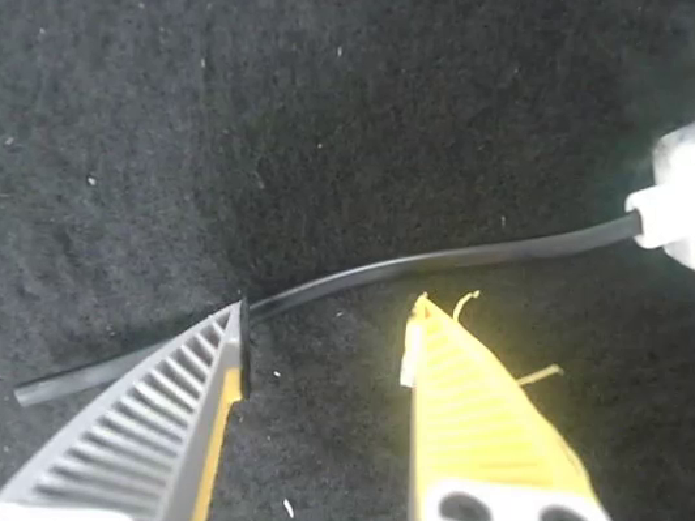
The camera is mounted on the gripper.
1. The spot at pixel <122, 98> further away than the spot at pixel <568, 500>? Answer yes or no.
yes
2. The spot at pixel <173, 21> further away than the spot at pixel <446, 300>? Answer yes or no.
no
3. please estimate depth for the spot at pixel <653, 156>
12.6 centimeters
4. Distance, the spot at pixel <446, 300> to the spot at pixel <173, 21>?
8.2 centimeters
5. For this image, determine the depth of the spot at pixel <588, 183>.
13.0 centimeters
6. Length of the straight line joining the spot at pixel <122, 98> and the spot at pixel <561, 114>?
9.0 centimeters
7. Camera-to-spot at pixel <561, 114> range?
12.6 centimeters
